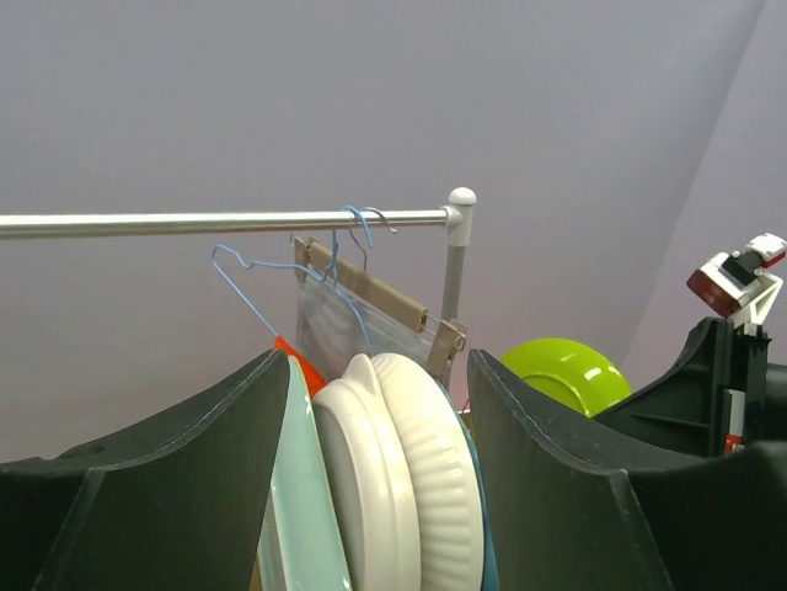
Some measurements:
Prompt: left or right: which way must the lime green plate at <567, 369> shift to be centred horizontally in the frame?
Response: left

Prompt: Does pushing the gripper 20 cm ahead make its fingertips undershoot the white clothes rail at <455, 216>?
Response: Yep

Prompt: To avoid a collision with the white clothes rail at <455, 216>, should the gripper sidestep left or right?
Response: left

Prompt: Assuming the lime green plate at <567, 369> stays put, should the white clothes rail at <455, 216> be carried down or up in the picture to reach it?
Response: down

